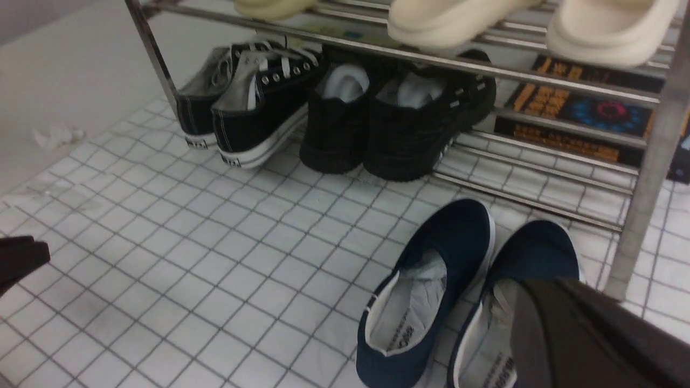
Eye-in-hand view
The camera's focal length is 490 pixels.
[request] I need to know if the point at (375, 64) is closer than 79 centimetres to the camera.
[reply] Yep
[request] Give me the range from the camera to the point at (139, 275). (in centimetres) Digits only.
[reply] 62.1
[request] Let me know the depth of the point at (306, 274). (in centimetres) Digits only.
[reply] 59.4
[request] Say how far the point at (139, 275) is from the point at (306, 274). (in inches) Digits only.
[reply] 8.5
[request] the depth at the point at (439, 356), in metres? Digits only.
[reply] 0.493
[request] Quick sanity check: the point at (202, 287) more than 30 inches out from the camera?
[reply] Nope
